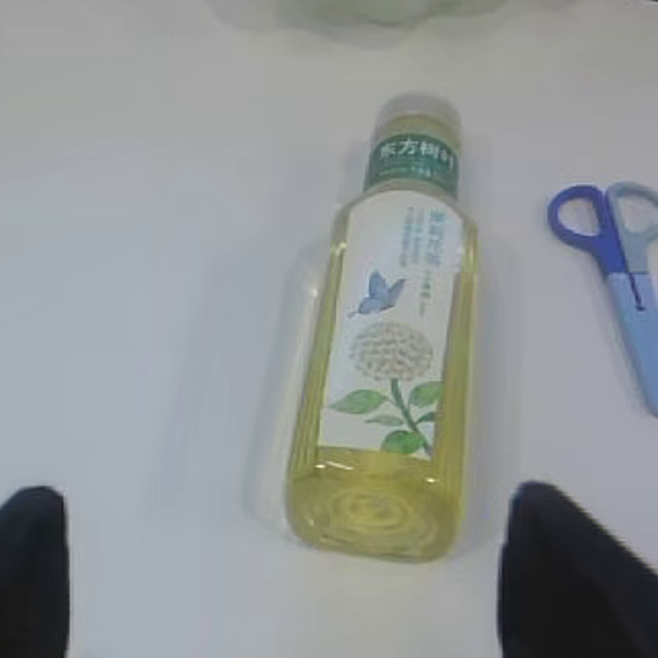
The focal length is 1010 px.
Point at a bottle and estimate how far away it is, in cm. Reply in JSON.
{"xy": [376, 466], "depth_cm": 32.6}
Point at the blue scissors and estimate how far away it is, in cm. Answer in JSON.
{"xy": [618, 249], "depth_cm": 44.8}
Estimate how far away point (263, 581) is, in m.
0.36
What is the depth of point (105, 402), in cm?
41.3
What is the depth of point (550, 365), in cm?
41.9
